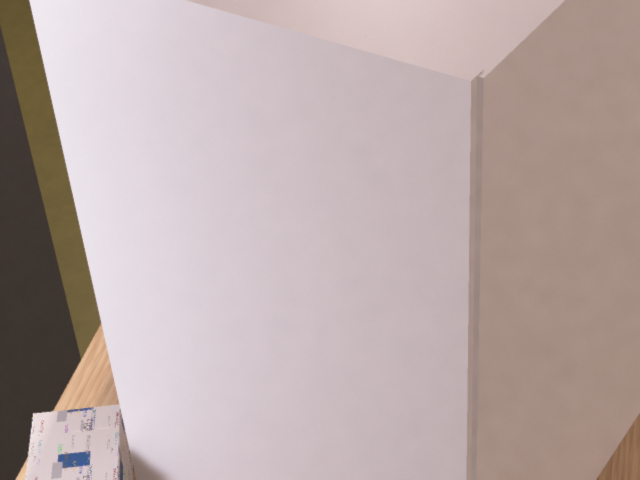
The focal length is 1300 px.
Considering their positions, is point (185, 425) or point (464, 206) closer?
point (464, 206)

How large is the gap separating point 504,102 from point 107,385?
617 mm

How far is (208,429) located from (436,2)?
1.267 ft

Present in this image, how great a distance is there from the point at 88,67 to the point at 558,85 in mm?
277

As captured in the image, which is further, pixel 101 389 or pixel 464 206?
pixel 101 389

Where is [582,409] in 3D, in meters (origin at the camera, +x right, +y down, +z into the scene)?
(0.190, 0.122, 0.937)

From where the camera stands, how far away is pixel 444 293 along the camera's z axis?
0.701 m

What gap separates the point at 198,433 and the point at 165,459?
64 mm

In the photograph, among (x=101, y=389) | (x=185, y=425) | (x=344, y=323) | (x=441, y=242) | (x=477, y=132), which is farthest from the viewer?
(x=101, y=389)

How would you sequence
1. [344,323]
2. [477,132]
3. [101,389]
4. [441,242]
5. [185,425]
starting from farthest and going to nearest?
1. [101,389]
2. [185,425]
3. [344,323]
4. [441,242]
5. [477,132]

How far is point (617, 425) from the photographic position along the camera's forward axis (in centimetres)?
103.9

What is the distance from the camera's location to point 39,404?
187.6 centimetres

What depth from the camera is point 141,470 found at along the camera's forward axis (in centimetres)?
101.7

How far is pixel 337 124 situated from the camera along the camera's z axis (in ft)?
2.221

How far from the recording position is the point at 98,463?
99.0 cm

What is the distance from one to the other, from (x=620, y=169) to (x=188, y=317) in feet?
0.977

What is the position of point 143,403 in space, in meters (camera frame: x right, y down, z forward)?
(-0.130, 0.121, 0.957)

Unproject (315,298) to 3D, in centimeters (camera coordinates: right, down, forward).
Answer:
(-0.3, 3.5, 76.9)

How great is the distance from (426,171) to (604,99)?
0.164 metres

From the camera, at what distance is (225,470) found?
37.07 inches

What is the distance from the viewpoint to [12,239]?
174.0 cm

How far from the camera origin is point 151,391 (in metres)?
0.940
